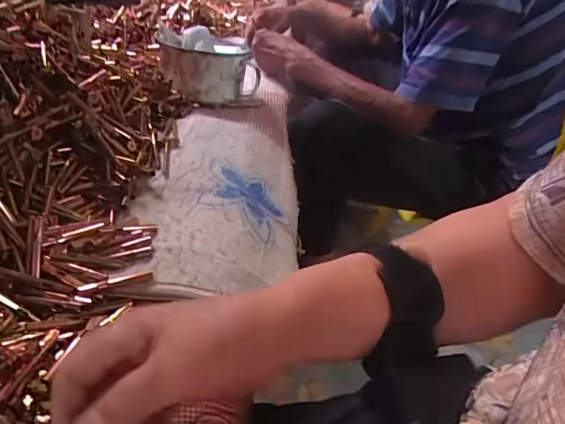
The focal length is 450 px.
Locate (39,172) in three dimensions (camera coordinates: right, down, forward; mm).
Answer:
(-241, -39, 423)

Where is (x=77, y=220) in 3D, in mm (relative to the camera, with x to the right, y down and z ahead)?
(-194, 8, 407)

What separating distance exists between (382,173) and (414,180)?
2.84 inches

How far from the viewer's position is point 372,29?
3.692ft

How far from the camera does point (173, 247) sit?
1.293ft

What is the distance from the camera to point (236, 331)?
214mm

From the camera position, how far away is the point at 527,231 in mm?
267

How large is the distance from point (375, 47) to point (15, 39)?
3.084 feet

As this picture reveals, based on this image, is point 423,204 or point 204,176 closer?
point 204,176

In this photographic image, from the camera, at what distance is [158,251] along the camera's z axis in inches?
15.42

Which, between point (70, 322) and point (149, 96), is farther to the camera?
point (149, 96)

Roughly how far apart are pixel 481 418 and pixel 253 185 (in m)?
0.314

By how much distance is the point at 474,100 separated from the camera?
0.772 m

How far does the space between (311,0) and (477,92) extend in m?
1.047

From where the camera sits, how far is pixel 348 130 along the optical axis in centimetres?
80.4

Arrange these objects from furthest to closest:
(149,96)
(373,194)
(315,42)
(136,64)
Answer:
1. (315,42)
2. (373,194)
3. (136,64)
4. (149,96)

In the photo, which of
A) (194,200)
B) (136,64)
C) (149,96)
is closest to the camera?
(194,200)

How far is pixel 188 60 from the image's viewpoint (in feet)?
2.133

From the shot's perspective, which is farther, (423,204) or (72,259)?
(423,204)

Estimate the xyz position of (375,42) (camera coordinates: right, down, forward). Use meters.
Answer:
(0.236, -0.433, 1.167)

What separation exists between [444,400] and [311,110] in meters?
0.557

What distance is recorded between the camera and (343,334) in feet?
0.811
